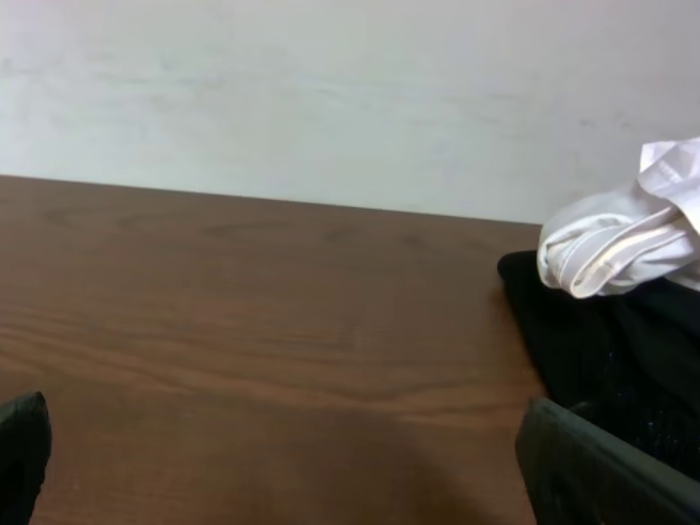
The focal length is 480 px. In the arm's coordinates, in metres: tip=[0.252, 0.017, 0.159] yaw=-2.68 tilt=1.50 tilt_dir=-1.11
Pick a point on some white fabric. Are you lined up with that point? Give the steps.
White fabric: pixel (670, 226)
Spot straight below the gripper: below the image
Gap right in the image ~ 0.223 m
Gap up in the image ~ 0.184 m
Image right, in the arm's axes = (cos(yaw), sin(yaw)) = (cos(-2.68), sin(-2.68)) = (-0.895, -0.445)
Image up, in the arm's axes = (-sin(yaw), cos(yaw)) = (0.445, -0.895)
Move = gap right * image right + gap up * image up = 0.223 * (-0.895, -0.445) + 0.184 * (0.445, -0.895) = (-0.118, -0.264) m
New position = tip + move = (0.252, 0.017) + (-0.118, -0.264) = (0.134, -0.247) m
Distance to move = sqrt((-0.118)**2 + (-0.264)**2) = 0.289 m
Lined up (within 0.02 m)? 0.289 >= 0.02, so no
